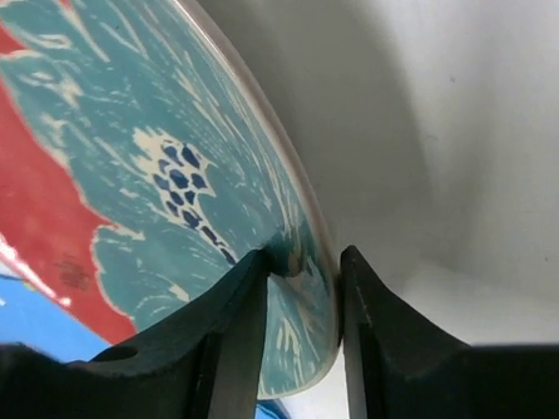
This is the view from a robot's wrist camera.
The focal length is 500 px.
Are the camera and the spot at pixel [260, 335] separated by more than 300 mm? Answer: Nope
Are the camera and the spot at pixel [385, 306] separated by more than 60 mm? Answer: Yep
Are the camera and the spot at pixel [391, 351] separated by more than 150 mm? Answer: Nope
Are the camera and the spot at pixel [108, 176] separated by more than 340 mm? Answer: Nope
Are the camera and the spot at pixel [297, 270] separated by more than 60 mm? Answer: Yep
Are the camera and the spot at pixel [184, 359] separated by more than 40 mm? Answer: Yep
